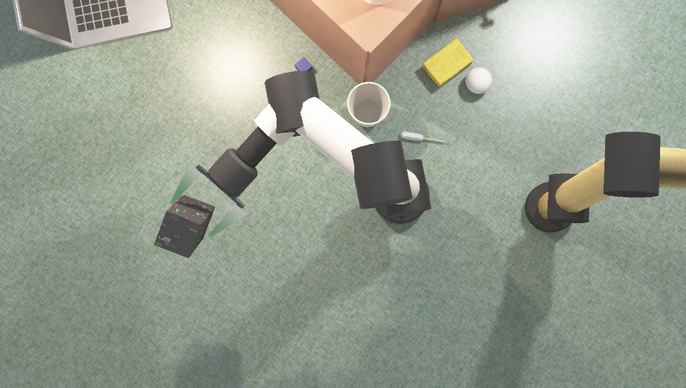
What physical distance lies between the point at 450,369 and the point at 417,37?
72.2 centimetres

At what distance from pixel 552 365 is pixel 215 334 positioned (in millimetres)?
717

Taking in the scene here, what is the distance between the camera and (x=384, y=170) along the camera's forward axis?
170.4cm

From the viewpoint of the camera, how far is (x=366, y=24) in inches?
74.91

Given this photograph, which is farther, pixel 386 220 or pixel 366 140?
pixel 386 220

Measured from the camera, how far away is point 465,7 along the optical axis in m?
2.184

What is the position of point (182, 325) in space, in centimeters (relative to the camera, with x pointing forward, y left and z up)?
(215.1, 34.0, -27.9)

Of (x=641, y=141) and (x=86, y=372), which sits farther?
(x=86, y=372)

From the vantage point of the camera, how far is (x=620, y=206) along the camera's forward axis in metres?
2.182

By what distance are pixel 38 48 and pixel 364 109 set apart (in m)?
0.725

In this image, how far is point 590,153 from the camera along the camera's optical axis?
219.4 cm

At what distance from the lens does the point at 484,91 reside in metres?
2.174

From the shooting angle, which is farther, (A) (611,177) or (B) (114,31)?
(B) (114,31)

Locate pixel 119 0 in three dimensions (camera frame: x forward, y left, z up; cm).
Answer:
(221.6, 48.9, 42.3)

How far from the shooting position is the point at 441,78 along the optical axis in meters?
2.176

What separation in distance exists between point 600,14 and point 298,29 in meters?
0.664

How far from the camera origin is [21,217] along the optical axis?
7.138 ft
